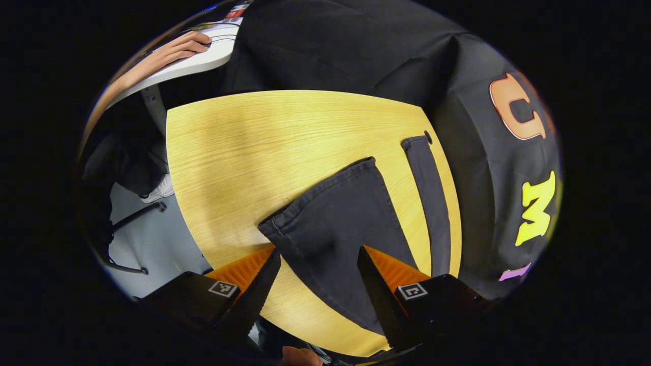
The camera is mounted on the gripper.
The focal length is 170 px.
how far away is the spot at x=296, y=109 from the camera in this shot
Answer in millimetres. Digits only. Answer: 193
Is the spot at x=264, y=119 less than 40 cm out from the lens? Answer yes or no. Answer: yes
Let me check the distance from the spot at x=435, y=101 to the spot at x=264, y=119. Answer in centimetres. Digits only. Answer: 68.6
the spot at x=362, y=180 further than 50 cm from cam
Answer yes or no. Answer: no
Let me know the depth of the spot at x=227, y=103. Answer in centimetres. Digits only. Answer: 14.4
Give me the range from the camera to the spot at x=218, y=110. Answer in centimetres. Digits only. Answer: 13.7
